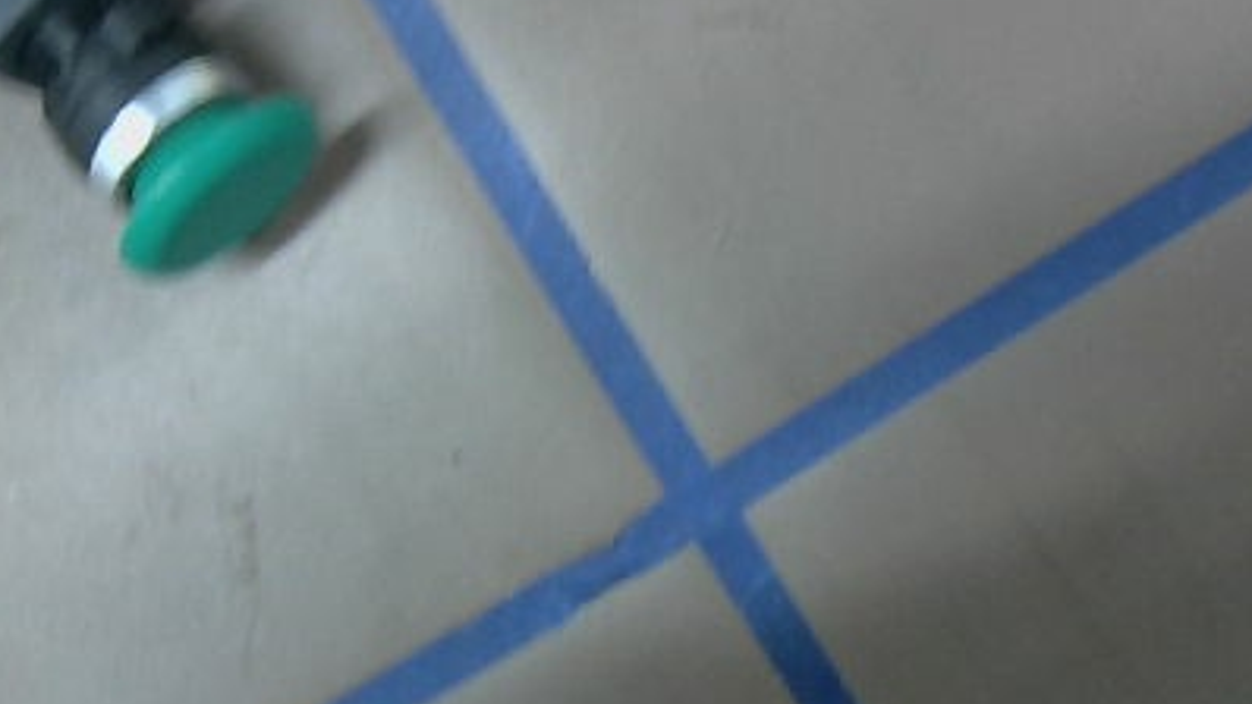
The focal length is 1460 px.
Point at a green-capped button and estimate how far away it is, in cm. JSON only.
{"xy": [228, 168], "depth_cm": 22.8}
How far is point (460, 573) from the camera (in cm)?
27.4
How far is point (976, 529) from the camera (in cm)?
27.5
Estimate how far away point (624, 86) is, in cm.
26.3
